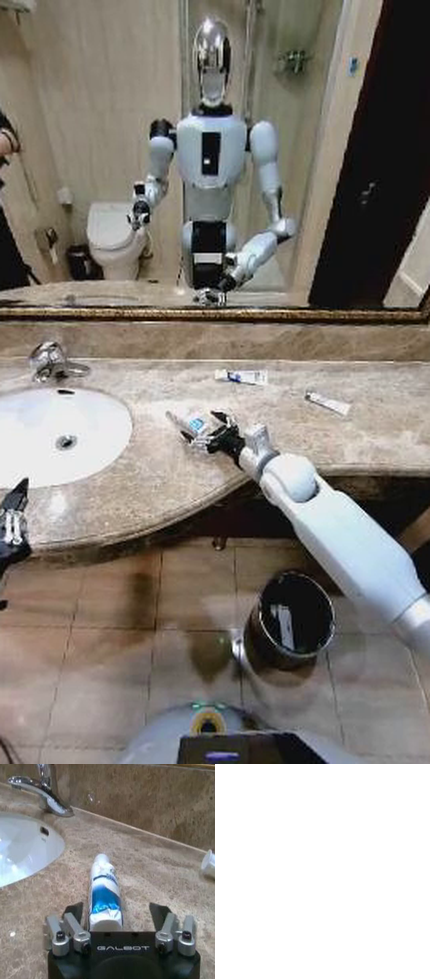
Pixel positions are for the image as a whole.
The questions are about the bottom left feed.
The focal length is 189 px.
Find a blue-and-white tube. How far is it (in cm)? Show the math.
Location: (103, 890)
Edge pixels: (89, 892), (119, 892)
Apparent size = 119 - 89 = 30 px
Physical size: about 3.3 cm
Depth = focal length * physical size / apparent size = 189 * 3.3 / 30 = 20.8 cm
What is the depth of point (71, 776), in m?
0.582
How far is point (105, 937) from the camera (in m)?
0.135
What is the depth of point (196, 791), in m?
0.373
